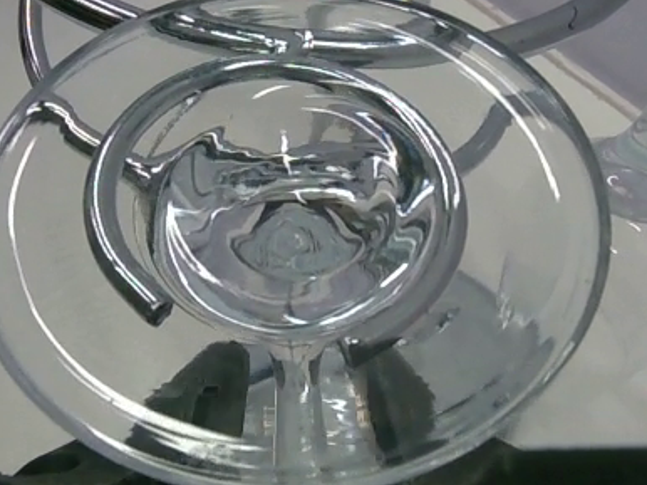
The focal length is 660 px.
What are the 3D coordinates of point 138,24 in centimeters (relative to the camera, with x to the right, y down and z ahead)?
(-2.6, -3.0, 9.2)

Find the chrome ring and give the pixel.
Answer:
[29,34]

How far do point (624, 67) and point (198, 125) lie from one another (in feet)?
1.437

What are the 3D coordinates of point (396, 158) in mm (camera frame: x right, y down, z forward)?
(10, -11, 87)

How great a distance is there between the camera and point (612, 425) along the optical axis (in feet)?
0.976

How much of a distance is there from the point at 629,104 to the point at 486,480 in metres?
0.470

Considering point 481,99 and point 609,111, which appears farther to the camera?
point 609,111

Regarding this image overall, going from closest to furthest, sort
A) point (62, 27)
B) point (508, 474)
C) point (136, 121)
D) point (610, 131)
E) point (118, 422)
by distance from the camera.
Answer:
point (508, 474) < point (118, 422) < point (136, 121) < point (610, 131) < point (62, 27)

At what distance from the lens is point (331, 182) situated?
8.8cm

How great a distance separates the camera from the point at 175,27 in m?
0.091

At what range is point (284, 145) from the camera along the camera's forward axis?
8.9 centimetres

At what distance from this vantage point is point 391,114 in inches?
3.48

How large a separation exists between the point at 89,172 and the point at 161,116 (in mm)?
13

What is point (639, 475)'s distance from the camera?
3.3cm

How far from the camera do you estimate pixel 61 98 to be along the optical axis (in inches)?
3.32

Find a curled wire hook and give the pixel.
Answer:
[113,207]

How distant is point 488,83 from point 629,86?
0.416 meters

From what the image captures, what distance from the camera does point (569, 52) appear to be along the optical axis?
1.594ft
